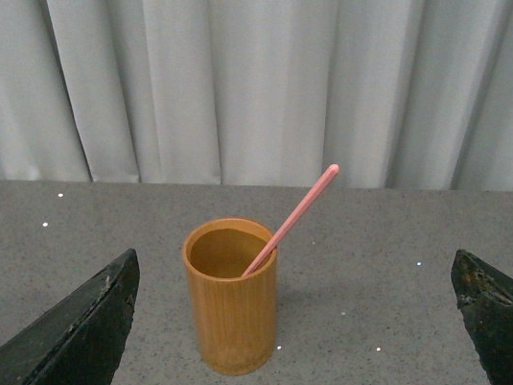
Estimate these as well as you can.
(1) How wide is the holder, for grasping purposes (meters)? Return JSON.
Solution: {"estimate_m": 0.074}
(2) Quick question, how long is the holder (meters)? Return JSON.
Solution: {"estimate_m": 0.145}
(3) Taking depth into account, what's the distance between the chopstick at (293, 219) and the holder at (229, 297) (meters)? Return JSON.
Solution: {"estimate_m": 0.079}
